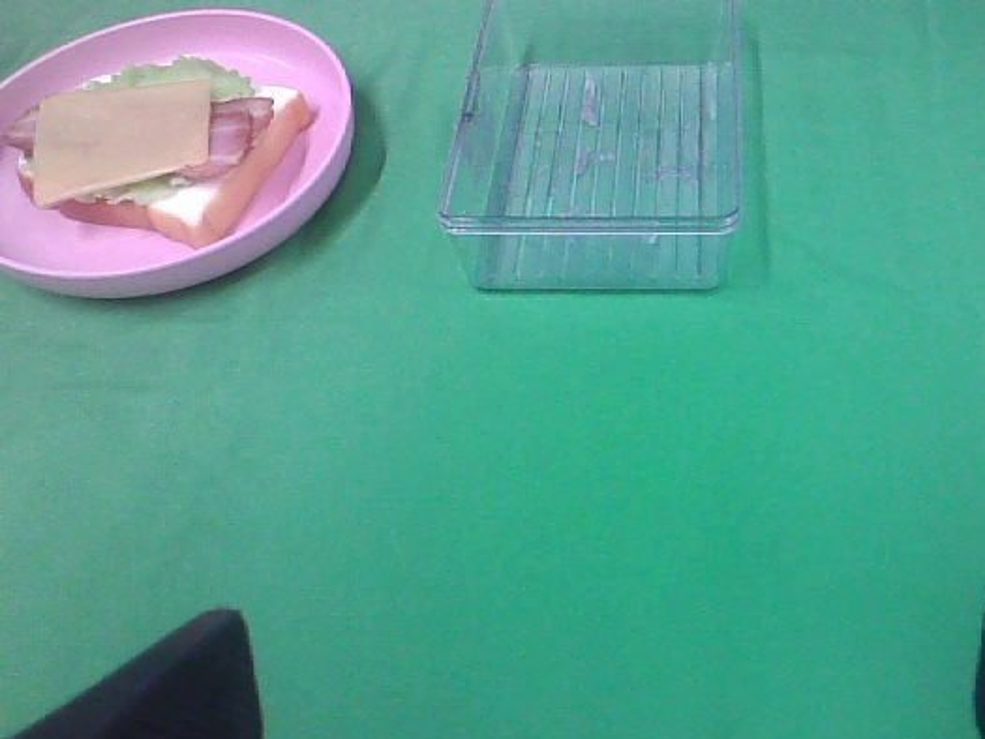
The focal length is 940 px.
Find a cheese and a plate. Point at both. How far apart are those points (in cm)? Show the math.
Cheese: pixel (106, 139), depth ≈ 48.3 cm
Plate: pixel (60, 254), depth ≈ 47.0 cm
Difference in the image plane ≈ 6.3 cm
Depth difference = 48.3 − 47.0 = 1.3 cm
Straight-line distance = √(difference in the image plane² + depth difference²) = √(6.3² + 1.3²) = 6.4 cm
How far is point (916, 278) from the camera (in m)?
0.434
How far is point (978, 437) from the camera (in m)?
0.384
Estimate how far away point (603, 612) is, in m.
0.352
